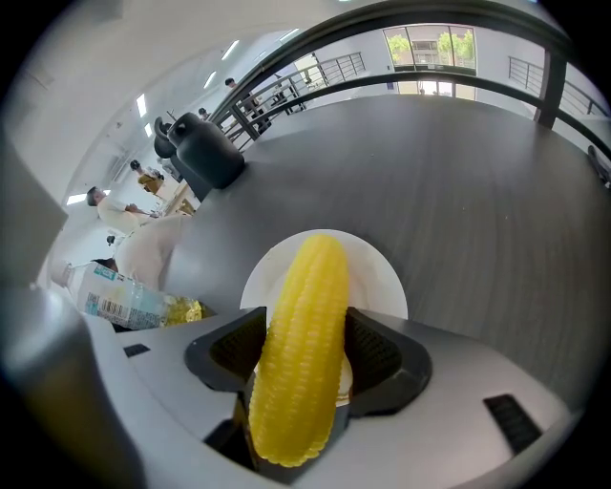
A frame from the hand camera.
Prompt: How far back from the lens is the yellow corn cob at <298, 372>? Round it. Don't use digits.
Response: Six centimetres

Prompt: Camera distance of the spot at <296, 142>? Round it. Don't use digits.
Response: Thirty centimetres

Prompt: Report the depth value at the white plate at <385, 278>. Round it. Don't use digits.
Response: Ten centimetres

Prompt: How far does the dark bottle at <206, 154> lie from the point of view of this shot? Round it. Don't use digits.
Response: Twenty-eight centimetres

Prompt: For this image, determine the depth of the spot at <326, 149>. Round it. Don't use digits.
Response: Twenty-three centimetres

